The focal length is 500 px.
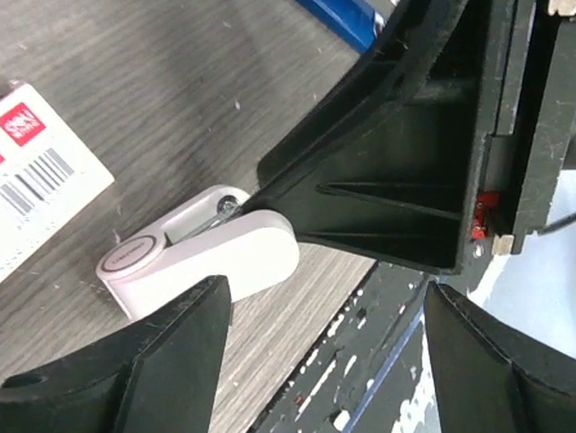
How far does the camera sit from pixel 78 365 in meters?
0.084

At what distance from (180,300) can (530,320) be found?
46.1 cm

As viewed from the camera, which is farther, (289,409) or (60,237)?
(289,409)

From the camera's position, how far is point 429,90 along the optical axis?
13.5 centimetres

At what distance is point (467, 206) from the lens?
0.149 meters

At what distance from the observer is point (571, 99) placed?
12.6 centimetres

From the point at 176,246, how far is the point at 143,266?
0.013m

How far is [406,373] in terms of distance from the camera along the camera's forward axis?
33.3 centimetres

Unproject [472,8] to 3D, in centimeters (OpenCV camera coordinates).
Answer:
(4.7, -5.3, 12.5)

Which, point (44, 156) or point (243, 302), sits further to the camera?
point (243, 302)

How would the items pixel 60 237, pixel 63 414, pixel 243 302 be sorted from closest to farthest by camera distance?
pixel 63 414
pixel 60 237
pixel 243 302

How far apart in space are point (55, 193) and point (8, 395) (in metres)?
0.108

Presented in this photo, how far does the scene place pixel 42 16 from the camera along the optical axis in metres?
0.171

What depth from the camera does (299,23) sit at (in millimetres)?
247

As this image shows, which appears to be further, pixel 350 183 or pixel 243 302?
pixel 243 302

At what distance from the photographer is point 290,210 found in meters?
0.179

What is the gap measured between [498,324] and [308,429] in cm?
19.9

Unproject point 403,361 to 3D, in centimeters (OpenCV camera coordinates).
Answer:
(7.8, 9.7, 33.0)

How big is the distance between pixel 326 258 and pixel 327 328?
0.040 m

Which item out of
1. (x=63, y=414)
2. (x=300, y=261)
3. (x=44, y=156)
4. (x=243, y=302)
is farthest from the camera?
(x=300, y=261)

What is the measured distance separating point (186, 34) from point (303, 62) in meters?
0.065

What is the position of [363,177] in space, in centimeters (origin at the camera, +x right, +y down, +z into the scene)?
(2.5, -1.3, 16.6)

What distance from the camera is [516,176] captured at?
5.82 inches
